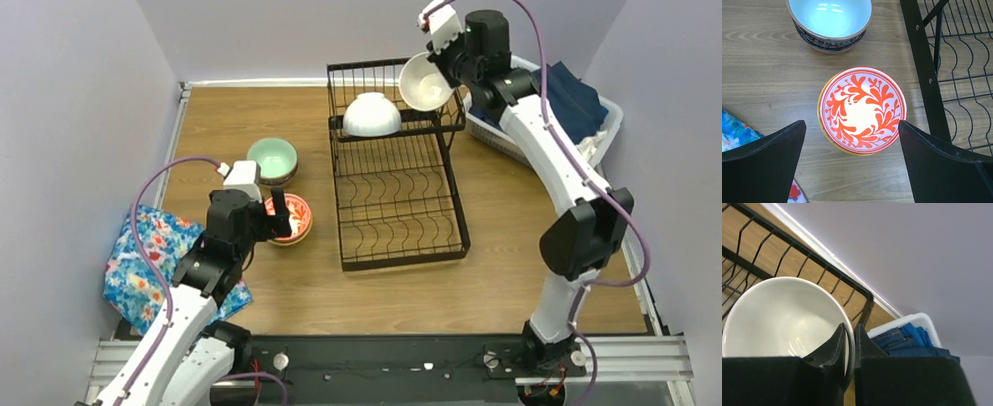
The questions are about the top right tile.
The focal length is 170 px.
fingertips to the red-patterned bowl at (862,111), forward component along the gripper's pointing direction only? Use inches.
3.0

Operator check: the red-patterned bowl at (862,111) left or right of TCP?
right

